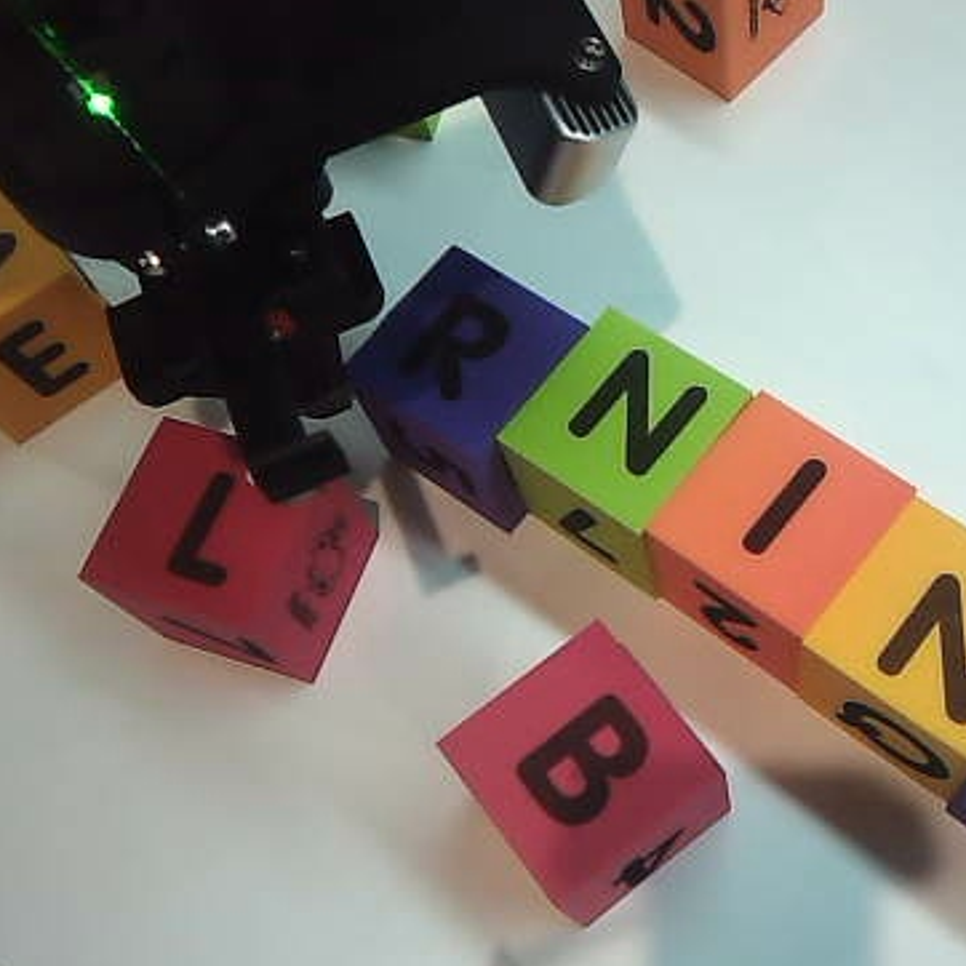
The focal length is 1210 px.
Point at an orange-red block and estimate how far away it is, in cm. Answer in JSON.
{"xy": [238, 572], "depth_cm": 31.8}
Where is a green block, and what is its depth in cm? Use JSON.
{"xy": [628, 412], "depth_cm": 32.4}
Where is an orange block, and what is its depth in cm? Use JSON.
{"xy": [772, 524], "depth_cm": 30.9}
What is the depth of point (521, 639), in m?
0.357
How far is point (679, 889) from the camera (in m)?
0.328
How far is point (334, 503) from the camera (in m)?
0.337
